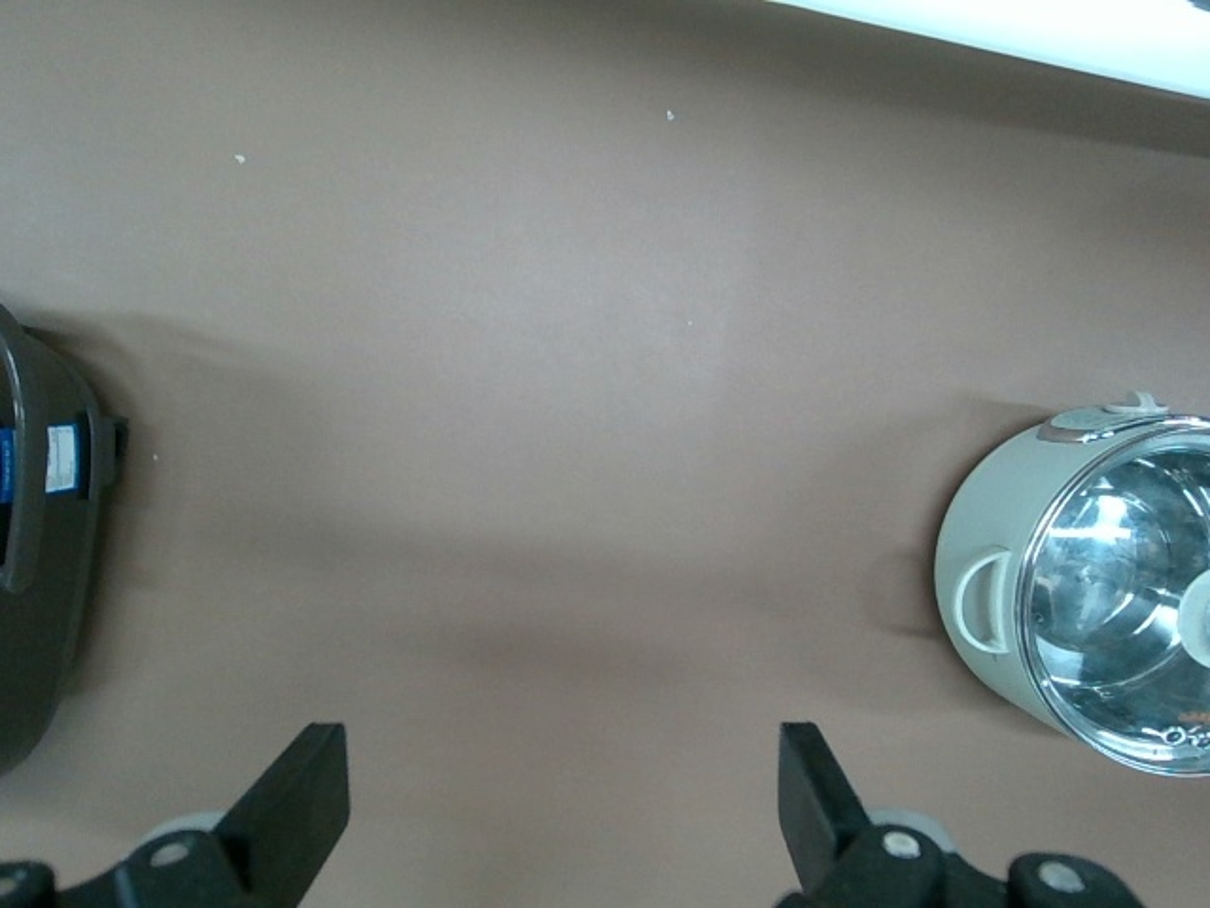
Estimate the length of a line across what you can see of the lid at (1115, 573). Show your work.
Real size ≈ 21.1 cm
Opposite edges: (1115, 449), (1115, 757)
Size in pixels = 757 - 449 = 308 px
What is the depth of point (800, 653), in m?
0.62
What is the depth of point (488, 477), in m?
0.59
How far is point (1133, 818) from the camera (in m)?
0.64
